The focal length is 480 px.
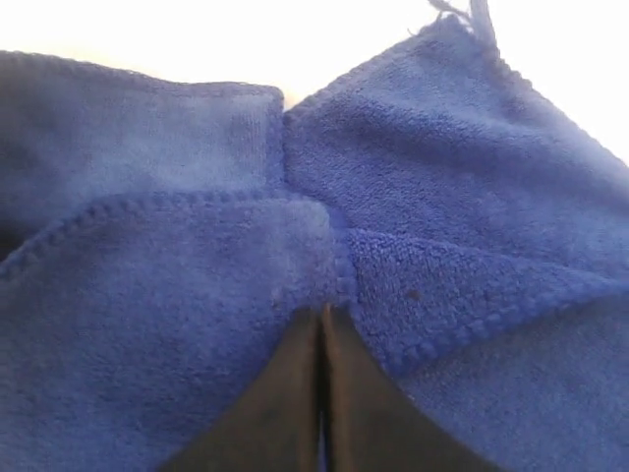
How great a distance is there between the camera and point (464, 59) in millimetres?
179

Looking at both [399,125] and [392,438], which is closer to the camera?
[392,438]

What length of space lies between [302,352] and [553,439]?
0.077 metres

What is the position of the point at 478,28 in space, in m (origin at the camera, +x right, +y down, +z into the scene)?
(0.062, -0.070, 0.183)

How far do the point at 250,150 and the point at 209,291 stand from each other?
5.1 centimetres

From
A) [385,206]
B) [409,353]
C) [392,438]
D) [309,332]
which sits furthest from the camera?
[385,206]

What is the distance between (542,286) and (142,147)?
0.127 meters

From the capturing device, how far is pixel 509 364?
13.1cm

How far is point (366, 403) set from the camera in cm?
7.6

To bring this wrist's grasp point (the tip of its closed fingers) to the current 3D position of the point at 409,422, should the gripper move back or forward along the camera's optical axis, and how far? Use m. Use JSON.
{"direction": "back", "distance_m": 0.049}

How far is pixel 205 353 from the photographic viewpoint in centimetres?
12.5

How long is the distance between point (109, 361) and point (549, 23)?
19.5cm

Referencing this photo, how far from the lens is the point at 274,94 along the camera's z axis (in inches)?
6.78

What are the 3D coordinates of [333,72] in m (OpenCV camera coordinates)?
(0.008, -0.053, 0.180)

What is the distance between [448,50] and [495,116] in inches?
1.33

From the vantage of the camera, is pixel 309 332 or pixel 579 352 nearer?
pixel 309 332

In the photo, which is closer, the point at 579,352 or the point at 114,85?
the point at 579,352

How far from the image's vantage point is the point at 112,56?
0.185 m

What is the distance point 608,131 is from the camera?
17.5cm

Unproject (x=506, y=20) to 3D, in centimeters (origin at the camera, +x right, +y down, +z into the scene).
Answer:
(7.6, -7.6, 19.1)

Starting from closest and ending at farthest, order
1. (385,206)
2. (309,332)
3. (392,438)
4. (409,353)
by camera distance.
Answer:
(392,438) → (309,332) → (409,353) → (385,206)

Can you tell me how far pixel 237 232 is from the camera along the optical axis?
140 mm

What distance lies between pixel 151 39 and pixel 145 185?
0.231ft

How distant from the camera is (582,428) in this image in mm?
126

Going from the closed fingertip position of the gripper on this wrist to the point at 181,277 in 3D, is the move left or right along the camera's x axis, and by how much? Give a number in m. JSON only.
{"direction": "left", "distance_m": 0.038}

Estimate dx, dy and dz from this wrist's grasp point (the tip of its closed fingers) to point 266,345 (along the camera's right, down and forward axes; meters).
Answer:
(-0.013, 0.002, 0.005)

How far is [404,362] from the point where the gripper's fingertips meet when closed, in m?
0.024
